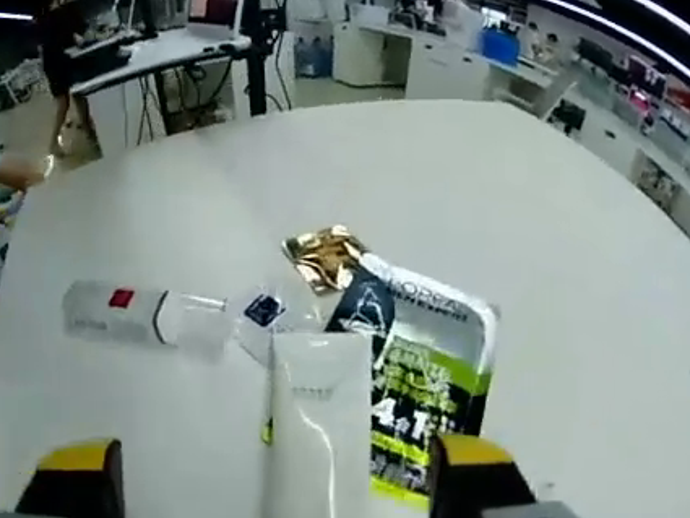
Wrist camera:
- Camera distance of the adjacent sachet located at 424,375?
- 20.0 cm
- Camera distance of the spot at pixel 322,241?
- 28.4 cm
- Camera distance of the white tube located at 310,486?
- 12.6 cm
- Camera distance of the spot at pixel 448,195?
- 37.3 cm
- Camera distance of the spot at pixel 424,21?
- 349.9 cm
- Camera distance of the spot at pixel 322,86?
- 338.8 cm
